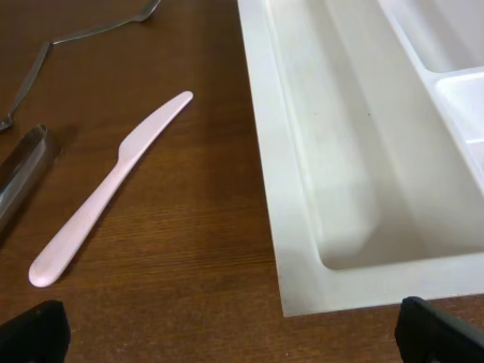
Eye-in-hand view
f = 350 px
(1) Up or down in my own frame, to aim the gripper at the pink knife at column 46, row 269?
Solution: Go down.
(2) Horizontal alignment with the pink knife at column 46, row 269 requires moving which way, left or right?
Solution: Left, no doubt.
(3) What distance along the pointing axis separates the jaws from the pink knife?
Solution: Close to 10.1 cm.
